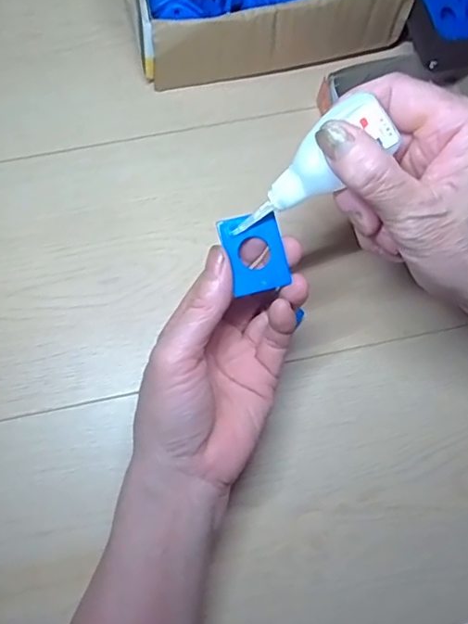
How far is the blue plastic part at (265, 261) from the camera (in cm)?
29.3
